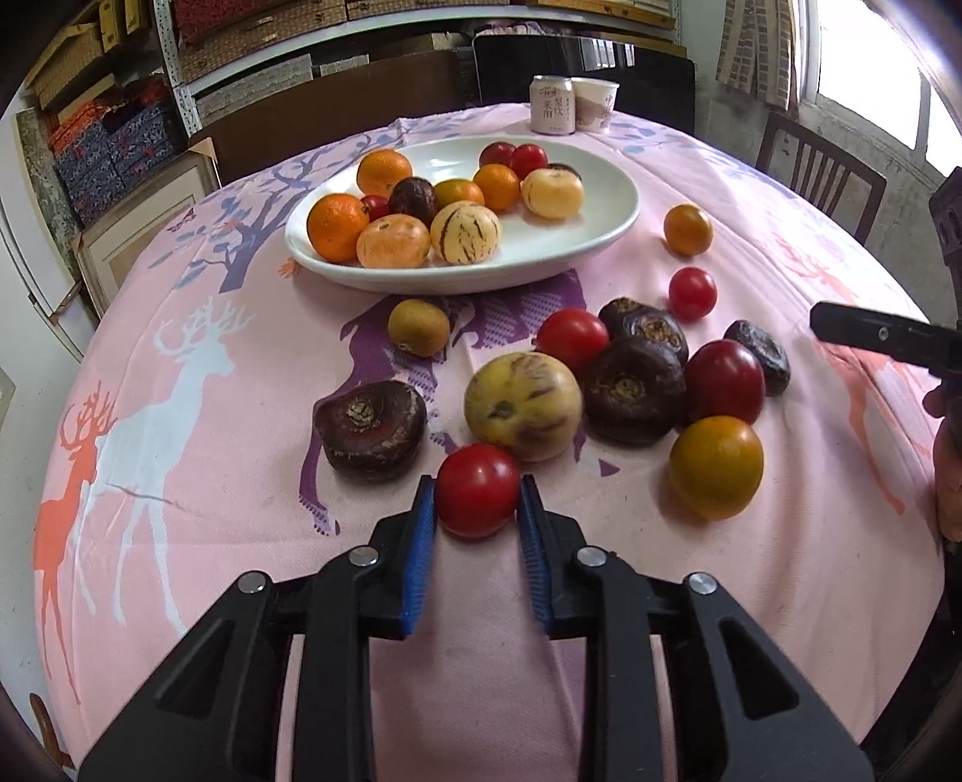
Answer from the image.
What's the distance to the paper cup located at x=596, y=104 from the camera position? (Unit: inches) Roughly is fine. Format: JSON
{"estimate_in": 15}
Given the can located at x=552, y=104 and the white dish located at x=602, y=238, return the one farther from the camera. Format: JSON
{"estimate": "can"}
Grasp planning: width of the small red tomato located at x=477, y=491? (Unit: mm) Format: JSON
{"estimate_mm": 26}
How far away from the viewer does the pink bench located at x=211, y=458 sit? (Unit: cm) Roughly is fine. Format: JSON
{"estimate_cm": 15}
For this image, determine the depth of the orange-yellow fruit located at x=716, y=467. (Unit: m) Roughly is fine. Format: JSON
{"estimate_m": 0.10}
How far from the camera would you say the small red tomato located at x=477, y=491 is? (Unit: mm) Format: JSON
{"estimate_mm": 109}
